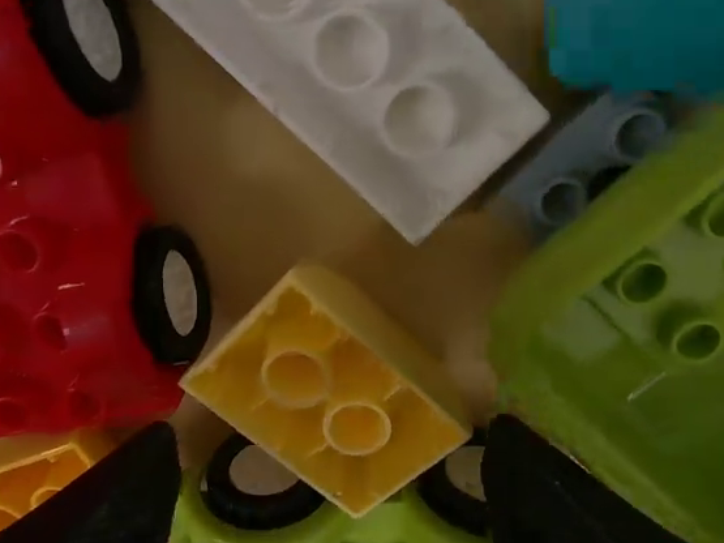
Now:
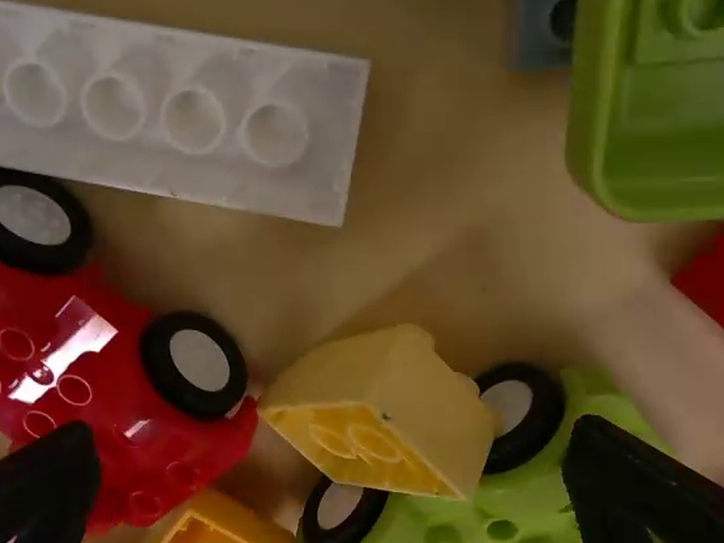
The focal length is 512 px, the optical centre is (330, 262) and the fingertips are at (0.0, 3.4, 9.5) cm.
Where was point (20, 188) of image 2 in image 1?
out of view
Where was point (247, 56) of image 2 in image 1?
[443, 30]
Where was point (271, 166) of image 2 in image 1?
[390, 149]
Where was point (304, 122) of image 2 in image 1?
[449, 130]
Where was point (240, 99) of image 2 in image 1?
[405, 63]
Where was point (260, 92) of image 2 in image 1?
[427, 69]
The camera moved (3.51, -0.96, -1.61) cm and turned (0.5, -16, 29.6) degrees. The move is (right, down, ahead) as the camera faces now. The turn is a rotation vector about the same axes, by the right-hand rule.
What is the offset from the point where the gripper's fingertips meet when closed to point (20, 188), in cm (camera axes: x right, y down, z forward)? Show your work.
Match in image 1: out of view, so can't triangulate
Estimated depth ~ 11.2 cm
Right of the camera = (x - centre x) * depth / focal length = (20 - 330) * 11.2 / 512 = -6.8 cm
Down from the camera = (y - centre y) * depth / focal length = (188 - 262) * 11.2 / 512 = -1.6 cm
Offset = (right, down, depth) - fingertips = (-6.8, -1.6, 11.2) - (0.0, 3.4, 9.5) = (-6.8, -5.0, 1.7) cm
If I closed now, would that point be between the fingertips? no
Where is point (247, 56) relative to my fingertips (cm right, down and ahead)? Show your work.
Match in image 1: (443, 30)
Lens distortion: small
With the camera's turn undone = (443, 30) rotated by (-0.5, 16, -29.6) degrees = (455, -45)
Disparity in x = 455 - 247 = 208 px
Pixels from centre = 455 - 330 = 125 px
Depth = (focal length * move right - pixels from centre * move ahead) / disparity = (512 * 3.51 - 125 * (-1.61)) / 208 = (1797.12 - (-201.25)) / 208 = 1998.37 / 208 = 9.6 cm
Right of the camera = (x - centre x) * depth / focal length = (247 - 330) * 9.6 / 512 = -1.6 cm
Down from the camera = (y - centre y) * depth / focal length = (56 - 262) * 9.6 / 512 = -3.9 cm
Offset = (right, down, depth) - fingertips = (-1.6, -3.9, 9.6) - (0.0, 3.4, 9.5) = (-1.6, -7.3, 0.1) cm
If I closed now, would that point be between the fingertips? no
